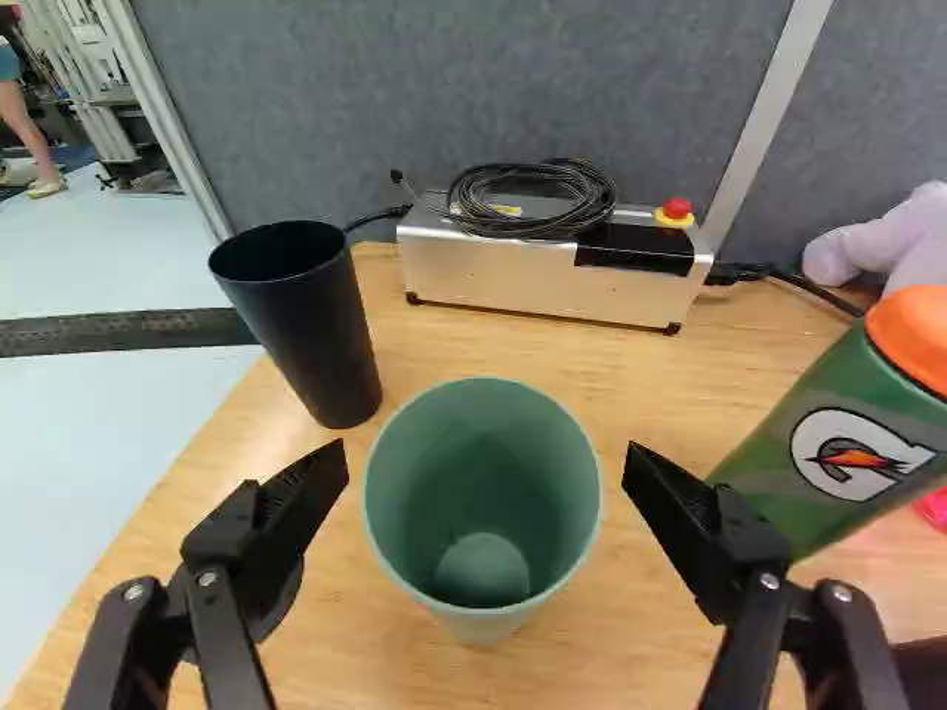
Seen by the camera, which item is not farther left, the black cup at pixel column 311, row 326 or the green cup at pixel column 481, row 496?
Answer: The green cup.
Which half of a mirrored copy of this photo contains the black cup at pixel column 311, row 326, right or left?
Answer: Right.
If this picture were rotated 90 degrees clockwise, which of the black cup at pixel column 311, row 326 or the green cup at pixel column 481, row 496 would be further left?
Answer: The green cup.
